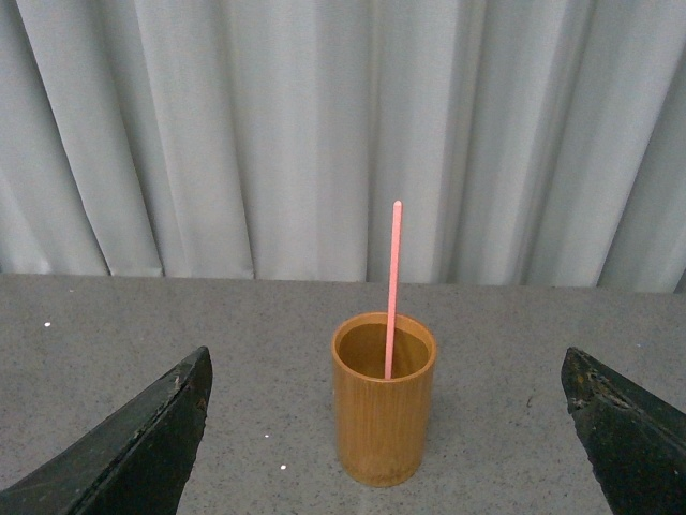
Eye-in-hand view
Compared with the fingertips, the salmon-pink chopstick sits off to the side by 33 mm to the right.
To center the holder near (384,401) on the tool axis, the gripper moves 22 mm to the right and 175 mm down.
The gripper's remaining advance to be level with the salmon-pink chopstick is 229 mm.
